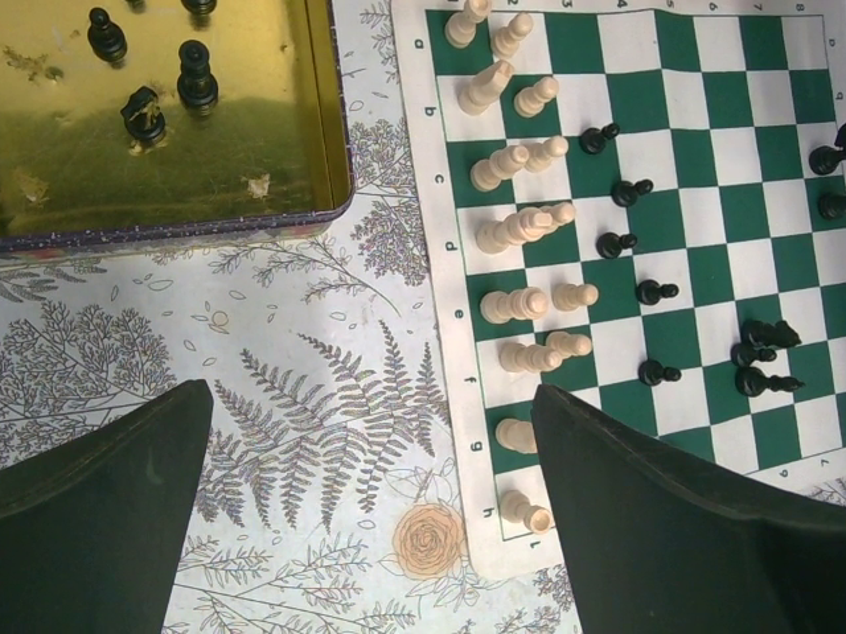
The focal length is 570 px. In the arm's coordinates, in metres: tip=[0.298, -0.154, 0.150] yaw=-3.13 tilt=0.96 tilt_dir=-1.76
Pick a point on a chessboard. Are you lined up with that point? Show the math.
Chessboard: at (715, 78)
Spot straight below the gripper: (298, 377)
Error right in the image ~ 0.264 m
Error up in the image ~ 0.191 m
Image right, in the arm's axes = (cos(yaw), sin(yaw)) = (cos(-3.13), sin(-3.13)) = (-1.000, -0.012)
Image up, in the arm's axes = (-sin(yaw), cos(yaw)) = (0.012, -1.000)
Move = error right * image right + error up * image up = 0.264 * (-1.000, -0.012) + 0.191 * (0.012, -1.000) = (-0.262, -0.194) m
Target = tip + move = (0.298, -0.154) + (-0.262, -0.194) = (0.036, -0.348) m
Distance to move = sqrt((-0.262)**2 + (-0.194)**2) = 0.326 m
Lined up (within 0.02 m)? 0.326 >= 0.02, so no
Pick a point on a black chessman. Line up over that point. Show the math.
Black chessman: at (836, 204)
Spot straight below the gripper: (298, 377)
Error right in the image ~ 0.354 m
Error up in the image ~ 0.114 m
Image right, in the arm's axes = (cos(yaw), sin(yaw)) = (cos(-3.13), sin(-3.13)) = (-1.000, -0.012)
Image up, in the arm's axes = (-sin(yaw), cos(yaw)) = (0.012, -1.000)
Move = error right * image right + error up * image up = 0.354 * (-1.000, -0.012) + 0.114 * (0.012, -1.000) = (-0.353, -0.118) m
Target = tip + move = (0.298, -0.154) + (-0.353, -0.118) = (-0.055, -0.272) m
Distance to move = sqrt((-0.353)**2 + (-0.118)**2) = 0.372 m
Already lined up (within 0.02 m)? 0.372 >= 0.02, so no
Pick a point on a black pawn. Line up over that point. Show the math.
Black pawn: at (615, 243)
Spot straight below the gripper: (298, 377)
Error right in the image ~ 0.180 m
Error up in the image ~ 0.077 m
Image right, in the arm's axes = (cos(yaw), sin(yaw)) = (cos(-3.13), sin(-3.13)) = (-1.000, -0.012)
Image up, in the arm's axes = (-sin(yaw), cos(yaw)) = (0.012, -1.000)
Move = error right * image right + error up * image up = 0.180 * (-1.000, -0.012) + 0.077 * (0.012, -1.000) = (-0.179, -0.079) m
Target = tip + move = (0.298, -0.154) + (-0.179, -0.079) = (0.119, -0.233) m
Distance to move = sqrt((-0.179)**2 + (-0.079)**2) = 0.196 m
Already lined up (within 0.02 m)? 0.196 >= 0.02, so no
